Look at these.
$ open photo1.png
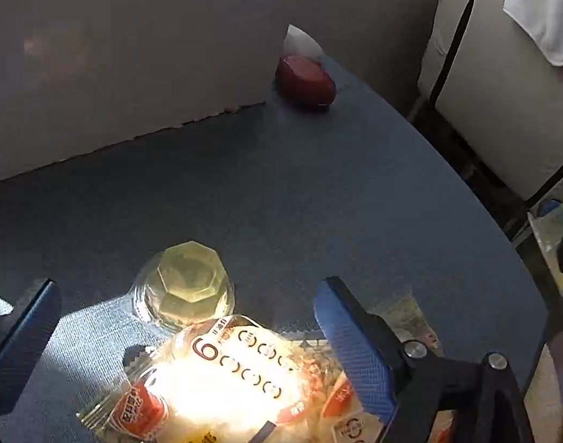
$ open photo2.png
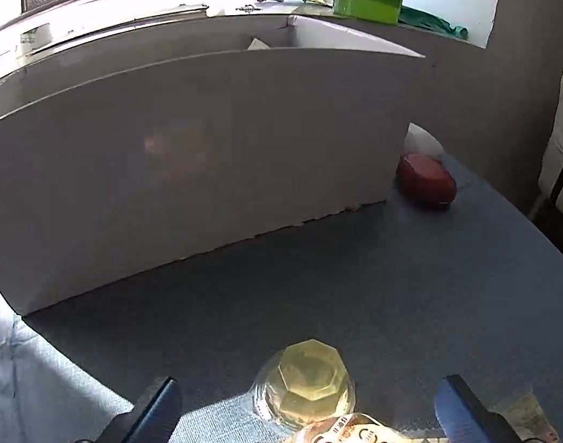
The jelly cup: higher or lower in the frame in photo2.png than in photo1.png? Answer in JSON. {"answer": "lower"}
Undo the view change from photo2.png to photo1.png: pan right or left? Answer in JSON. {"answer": "left"}
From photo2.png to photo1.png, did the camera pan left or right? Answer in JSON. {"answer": "right"}
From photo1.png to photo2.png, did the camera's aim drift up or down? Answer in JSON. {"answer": "up"}
